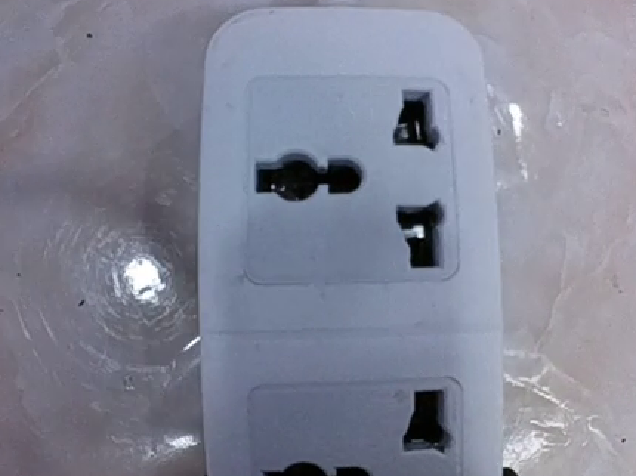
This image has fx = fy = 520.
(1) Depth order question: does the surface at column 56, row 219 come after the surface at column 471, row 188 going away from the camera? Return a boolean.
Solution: True
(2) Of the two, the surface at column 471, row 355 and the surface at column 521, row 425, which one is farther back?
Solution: The surface at column 521, row 425.
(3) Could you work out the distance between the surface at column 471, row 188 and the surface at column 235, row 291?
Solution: About 1.7 in.
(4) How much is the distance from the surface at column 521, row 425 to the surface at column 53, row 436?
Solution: About 4.3 in.
